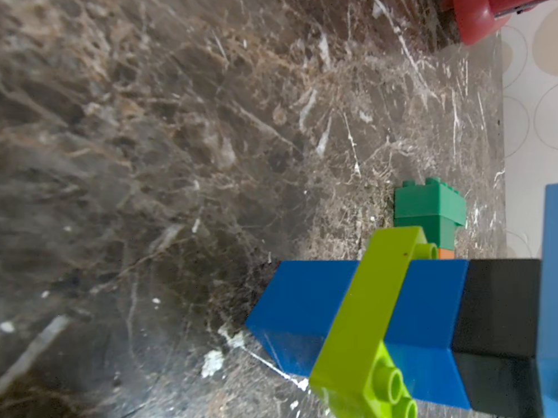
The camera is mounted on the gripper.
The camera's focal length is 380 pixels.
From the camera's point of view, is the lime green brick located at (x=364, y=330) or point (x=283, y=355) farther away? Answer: Farther: point (x=283, y=355)
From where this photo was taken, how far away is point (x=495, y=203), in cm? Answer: 52.5 centimeters.
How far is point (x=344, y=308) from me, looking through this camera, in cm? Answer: It's 11.9 centimeters away.
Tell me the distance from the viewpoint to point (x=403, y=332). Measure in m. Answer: It's about 0.102 meters away.
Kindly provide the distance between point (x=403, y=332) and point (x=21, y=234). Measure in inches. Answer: Approximately 3.9 inches.
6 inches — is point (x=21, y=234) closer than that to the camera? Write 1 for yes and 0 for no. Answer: 1
